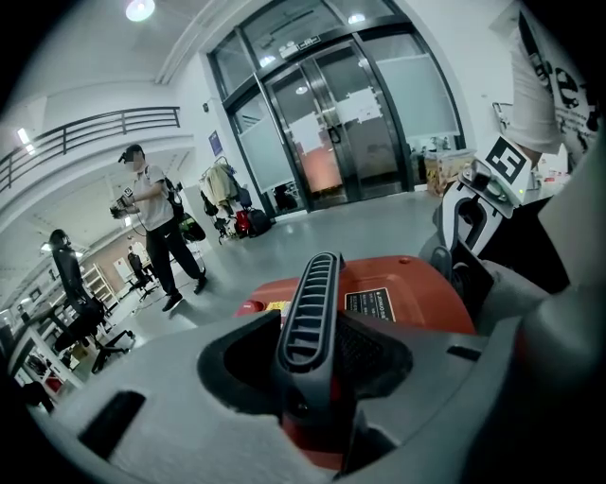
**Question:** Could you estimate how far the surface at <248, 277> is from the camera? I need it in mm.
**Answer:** The camera is 1202 millimetres from the surface at <248, 277>.

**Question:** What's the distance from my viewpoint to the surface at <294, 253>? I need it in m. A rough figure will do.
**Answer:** The depth is 1.32 metres.

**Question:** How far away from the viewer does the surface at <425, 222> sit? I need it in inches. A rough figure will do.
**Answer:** 38 inches from the camera.

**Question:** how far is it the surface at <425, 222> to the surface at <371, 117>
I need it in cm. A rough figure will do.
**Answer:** 168 centimetres

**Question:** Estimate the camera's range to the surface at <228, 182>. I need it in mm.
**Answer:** The depth is 2211 millimetres.

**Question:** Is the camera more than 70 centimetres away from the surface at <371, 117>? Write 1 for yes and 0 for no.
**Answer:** 1

